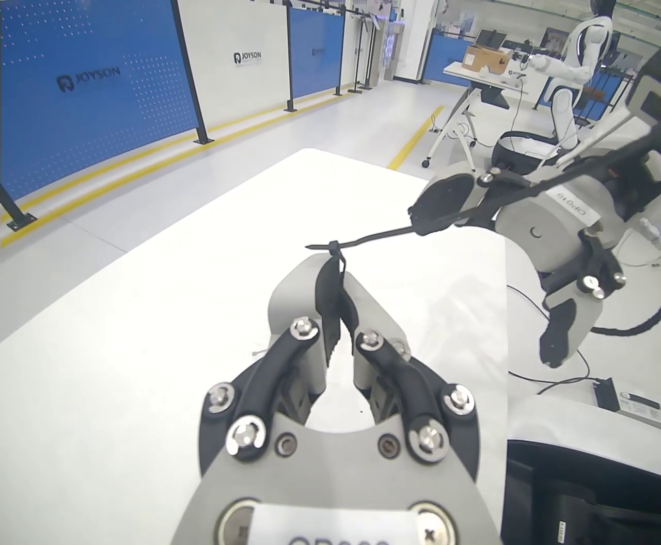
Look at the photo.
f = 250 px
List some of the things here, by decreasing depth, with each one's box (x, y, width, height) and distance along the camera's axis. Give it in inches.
- blue partition panel: [423, 33, 48, 54]; 172.3 in
- computer monitor: [540, 27, 30, 28]; 144.9 in
- white partition panel: [341, 13, 29, 72]; 132.9 in
- blue partition panel: [289, 9, 55, 89]; 111.5 in
- computer monitor: [474, 29, 33, 22]; 103.0 in
- white partition panel: [179, 0, 110, 127]; 83.2 in
- white humanoid robot: [492, 0, 124, 175]; 76.3 in
- cardboard box: [462, 45, 49, 30]; 71.6 in
- white folding table: [421, 61, 106, 111]; 68.3 in
- white folding table: [0, 149, 507, 396]; 9.8 in

